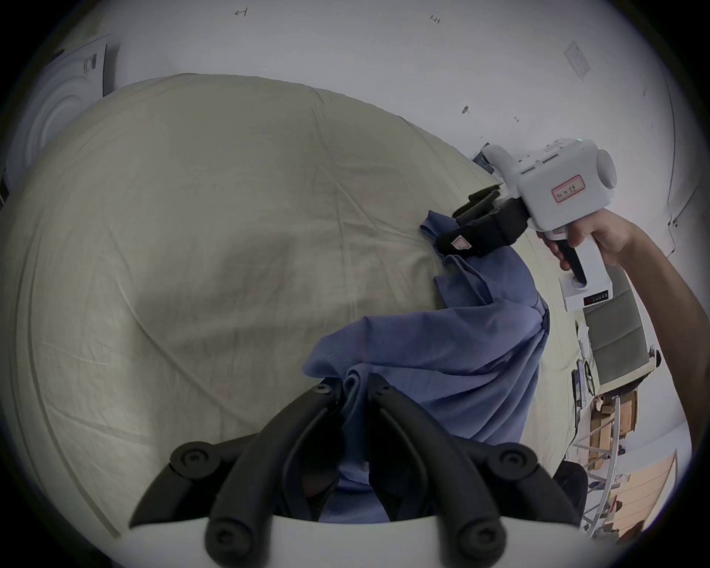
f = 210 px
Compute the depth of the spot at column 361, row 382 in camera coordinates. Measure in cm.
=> approx. 10 cm
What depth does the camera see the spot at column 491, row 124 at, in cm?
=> approx. 65 cm
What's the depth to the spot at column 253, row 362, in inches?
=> approx. 5 in
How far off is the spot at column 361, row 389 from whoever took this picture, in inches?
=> approx. 4 in
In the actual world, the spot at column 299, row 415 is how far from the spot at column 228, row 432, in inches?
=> approx. 3 in
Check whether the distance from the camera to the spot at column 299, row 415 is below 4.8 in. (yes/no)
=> yes
